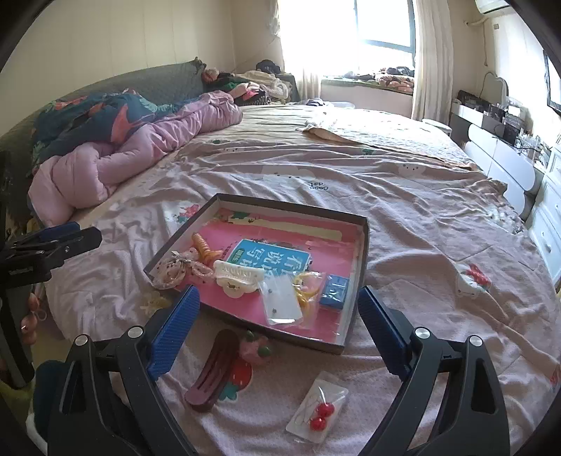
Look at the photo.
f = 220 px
Prompt: Estimate the true distance between pixel (254, 180) and pixel (447, 129). Give it in millimeters. Reply in plain English.
Response: Estimated: 2139 mm.

Prompt: How far does the camera sit from pixel (447, 129)? Give it in millimeters. Reply in plain English.
Response: Close to 1456 mm.

Prompt: Is pixel (261, 261) farther from the camera than pixel (227, 145), or is it the other way around? Reply in plain English.
Response: Pixel (227, 145) is further away.

Prompt: Straight-line distance, pixel (227, 145) to pixel (365, 75)? Give it in millimeters. Reply in plain English.
Response: approx 2490 mm

